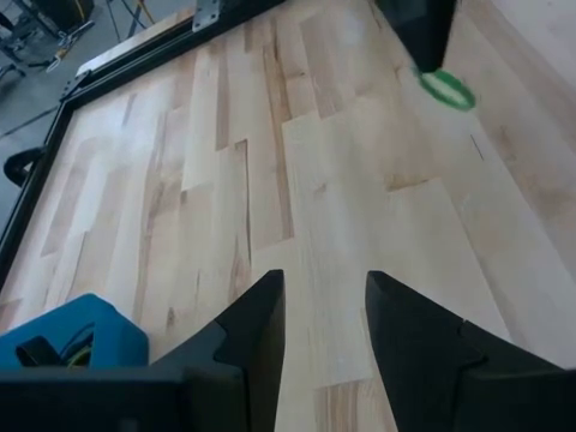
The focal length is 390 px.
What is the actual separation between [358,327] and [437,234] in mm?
90

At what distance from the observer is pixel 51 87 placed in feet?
11.159

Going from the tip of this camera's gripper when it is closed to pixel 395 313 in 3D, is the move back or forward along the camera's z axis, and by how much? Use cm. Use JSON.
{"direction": "back", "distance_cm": 2.7}

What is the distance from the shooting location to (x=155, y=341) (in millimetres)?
343

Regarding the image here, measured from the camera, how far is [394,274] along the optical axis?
0.933ft

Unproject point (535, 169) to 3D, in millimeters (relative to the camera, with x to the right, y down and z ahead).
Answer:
(182, -34, 282)

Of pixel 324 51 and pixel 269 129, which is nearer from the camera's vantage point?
pixel 269 129

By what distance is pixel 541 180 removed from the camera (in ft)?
0.903

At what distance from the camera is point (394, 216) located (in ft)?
1.020

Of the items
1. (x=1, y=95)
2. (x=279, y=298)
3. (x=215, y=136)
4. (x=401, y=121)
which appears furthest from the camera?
(x=1, y=95)

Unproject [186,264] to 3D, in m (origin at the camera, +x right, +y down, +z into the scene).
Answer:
(-0.099, 0.048, 0.380)

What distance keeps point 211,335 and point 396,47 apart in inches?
17.05

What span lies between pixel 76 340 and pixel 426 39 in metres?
0.358

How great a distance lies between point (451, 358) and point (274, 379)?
1.53 inches

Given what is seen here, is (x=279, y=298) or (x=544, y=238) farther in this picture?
(x=544, y=238)

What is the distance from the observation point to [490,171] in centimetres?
29.7

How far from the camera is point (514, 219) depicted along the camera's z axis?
0.882 ft

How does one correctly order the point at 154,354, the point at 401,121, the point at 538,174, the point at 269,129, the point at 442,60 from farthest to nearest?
the point at 269,129, the point at 401,121, the point at 154,354, the point at 538,174, the point at 442,60

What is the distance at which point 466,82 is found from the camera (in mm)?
356

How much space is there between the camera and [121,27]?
11.356 ft

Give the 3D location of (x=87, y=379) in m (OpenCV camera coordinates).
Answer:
(-0.018, 0.015, 0.035)

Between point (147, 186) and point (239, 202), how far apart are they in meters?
0.153

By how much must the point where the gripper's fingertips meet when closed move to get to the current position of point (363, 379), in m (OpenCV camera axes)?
(0.038, 0.087, 0.144)

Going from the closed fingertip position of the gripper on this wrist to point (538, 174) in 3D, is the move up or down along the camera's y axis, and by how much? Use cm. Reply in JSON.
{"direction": "up", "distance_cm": 5.0}

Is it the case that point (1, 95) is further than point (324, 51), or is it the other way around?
point (1, 95)

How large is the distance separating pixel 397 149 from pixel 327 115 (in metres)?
0.098

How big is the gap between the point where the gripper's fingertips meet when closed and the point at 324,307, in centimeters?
19.1
